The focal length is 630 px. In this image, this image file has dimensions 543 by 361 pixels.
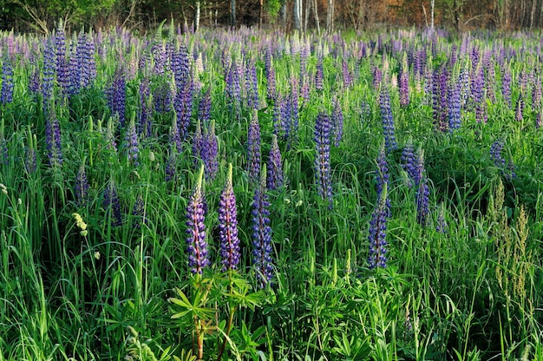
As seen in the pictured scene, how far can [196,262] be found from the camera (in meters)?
2.60

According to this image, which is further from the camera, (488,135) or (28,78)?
(28,78)

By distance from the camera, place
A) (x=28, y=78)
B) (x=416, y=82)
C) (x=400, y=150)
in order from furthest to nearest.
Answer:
1. (x=416, y=82)
2. (x=28, y=78)
3. (x=400, y=150)

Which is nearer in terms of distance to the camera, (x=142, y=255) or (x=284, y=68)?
(x=142, y=255)

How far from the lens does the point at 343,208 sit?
3.66m

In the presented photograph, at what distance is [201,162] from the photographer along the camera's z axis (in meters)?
3.73

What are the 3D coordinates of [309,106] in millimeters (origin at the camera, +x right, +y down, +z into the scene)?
(339, -667, 5711)

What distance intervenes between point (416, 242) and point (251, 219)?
0.88 m

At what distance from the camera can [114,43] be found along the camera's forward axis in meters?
9.52

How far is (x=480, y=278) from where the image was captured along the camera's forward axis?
3111 millimetres

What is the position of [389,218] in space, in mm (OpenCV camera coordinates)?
(666, 214, 3598)

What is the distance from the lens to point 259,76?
7.63 metres

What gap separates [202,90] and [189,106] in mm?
1187

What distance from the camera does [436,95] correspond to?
547 cm

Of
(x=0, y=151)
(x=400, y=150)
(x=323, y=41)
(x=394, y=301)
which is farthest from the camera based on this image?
(x=323, y=41)

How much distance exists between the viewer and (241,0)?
27.9 meters

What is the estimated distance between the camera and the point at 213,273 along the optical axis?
2.45m

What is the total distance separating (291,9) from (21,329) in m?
29.5

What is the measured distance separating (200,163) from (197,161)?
114mm

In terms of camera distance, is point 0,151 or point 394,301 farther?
point 0,151

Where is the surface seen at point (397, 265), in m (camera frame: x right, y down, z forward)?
(0.63, 0.42, 3.14)

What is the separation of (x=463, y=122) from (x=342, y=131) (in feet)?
4.24

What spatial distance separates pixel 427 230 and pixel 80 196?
1892 mm
